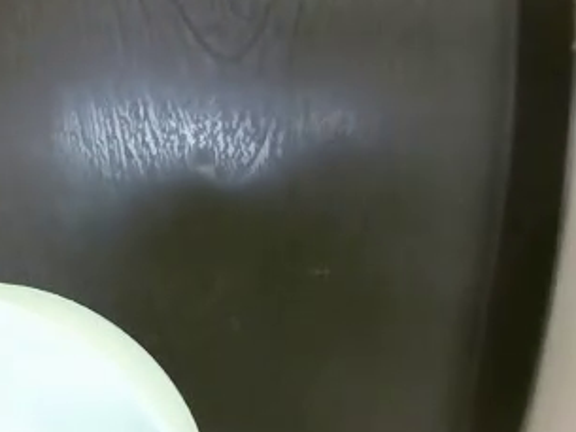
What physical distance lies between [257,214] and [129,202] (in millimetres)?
54

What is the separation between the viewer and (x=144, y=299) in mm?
286

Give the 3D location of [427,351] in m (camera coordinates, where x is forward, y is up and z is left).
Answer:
(0.287, -0.057, -0.061)

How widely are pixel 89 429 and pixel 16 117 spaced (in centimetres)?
17.5

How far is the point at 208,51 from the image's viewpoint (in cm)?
26.8

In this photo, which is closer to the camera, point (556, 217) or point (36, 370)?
point (36, 370)

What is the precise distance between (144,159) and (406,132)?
106 mm

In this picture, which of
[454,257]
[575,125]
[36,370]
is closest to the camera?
[36,370]

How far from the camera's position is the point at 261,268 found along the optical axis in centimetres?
28.3

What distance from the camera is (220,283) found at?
28.4 cm

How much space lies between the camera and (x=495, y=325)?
0.282 metres

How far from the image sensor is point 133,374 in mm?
125

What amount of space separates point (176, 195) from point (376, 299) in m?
0.093

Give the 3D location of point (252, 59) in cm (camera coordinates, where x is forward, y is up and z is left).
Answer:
(26.8, 6.2, 1.3)

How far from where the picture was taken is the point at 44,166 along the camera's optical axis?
27.8 centimetres

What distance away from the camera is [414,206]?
277mm

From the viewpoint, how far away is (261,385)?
29.2cm

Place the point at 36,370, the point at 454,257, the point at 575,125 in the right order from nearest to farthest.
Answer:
the point at 36,370 < the point at 575,125 < the point at 454,257

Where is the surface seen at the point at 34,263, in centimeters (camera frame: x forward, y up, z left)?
(28.5, -1.9, 11.0)

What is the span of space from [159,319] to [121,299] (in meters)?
0.019

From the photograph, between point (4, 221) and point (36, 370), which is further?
point (4, 221)

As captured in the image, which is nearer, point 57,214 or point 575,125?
point 575,125

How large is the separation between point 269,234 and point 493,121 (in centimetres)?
10.3
